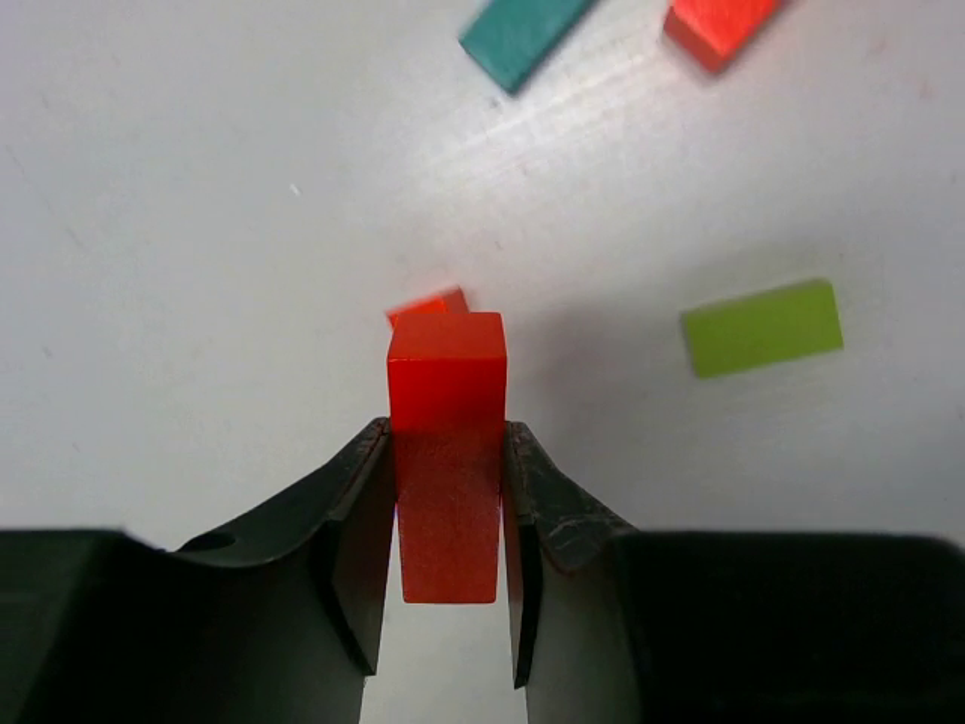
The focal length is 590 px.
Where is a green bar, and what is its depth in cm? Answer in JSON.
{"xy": [778, 325], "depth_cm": 21.3}
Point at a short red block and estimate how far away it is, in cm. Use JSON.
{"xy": [447, 358], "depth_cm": 12.6}
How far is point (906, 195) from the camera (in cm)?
20.2
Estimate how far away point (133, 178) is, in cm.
26.6
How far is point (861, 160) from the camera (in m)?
0.203
